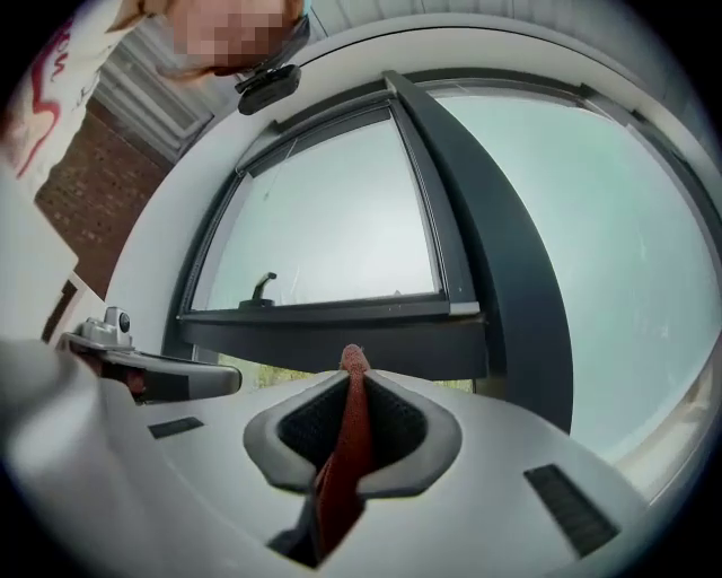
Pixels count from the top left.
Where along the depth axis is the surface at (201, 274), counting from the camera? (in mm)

502 millimetres.

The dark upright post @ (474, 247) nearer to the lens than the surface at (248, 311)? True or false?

True.

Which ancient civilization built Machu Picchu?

The Inca

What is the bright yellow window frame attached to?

The window frame is not yellow; it is dark grey.

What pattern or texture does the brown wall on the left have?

A brick pattern

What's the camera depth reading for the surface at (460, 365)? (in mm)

172 millimetres.

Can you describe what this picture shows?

A fisheye view past a pale gripper with a reddish-brown piece in its middle, looking toward large dark-framed windows, with a person whose face is blurred at the top left.

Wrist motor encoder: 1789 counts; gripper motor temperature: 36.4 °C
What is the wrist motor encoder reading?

The wrist motor encoder reads 1789 counts.

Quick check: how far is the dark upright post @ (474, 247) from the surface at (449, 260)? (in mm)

35 millimetres.

